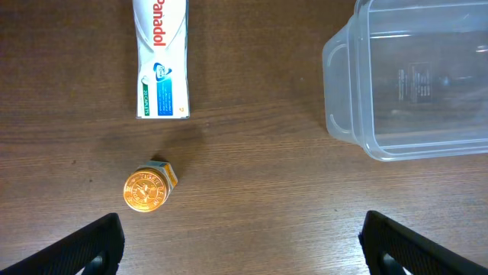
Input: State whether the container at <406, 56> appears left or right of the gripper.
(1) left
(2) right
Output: (2) right
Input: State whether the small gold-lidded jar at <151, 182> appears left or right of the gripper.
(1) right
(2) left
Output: (2) left
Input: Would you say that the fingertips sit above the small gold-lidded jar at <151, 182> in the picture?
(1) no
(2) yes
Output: (1) no
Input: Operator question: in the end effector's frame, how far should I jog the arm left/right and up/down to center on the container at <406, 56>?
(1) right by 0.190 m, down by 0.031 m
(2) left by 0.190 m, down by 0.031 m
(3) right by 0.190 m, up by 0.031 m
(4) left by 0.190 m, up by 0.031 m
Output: (3) right by 0.190 m, up by 0.031 m
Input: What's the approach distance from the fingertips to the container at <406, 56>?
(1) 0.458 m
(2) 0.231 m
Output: (2) 0.231 m
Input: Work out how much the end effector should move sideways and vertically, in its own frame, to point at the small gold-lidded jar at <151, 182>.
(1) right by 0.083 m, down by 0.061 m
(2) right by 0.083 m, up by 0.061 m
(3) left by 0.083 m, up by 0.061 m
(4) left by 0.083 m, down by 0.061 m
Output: (4) left by 0.083 m, down by 0.061 m
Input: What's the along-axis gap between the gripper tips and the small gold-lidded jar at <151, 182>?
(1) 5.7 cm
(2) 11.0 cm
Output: (2) 11.0 cm
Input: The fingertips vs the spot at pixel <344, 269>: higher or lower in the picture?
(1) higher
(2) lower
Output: (1) higher
